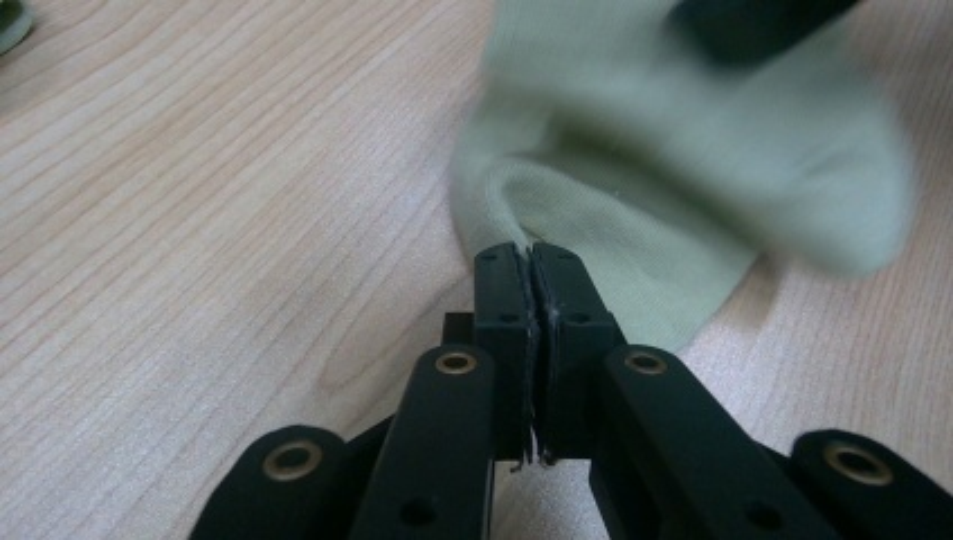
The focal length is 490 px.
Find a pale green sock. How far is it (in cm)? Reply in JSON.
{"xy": [670, 163], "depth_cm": 11.5}
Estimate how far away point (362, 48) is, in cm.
14.7
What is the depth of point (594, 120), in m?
0.120
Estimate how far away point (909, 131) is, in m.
0.151
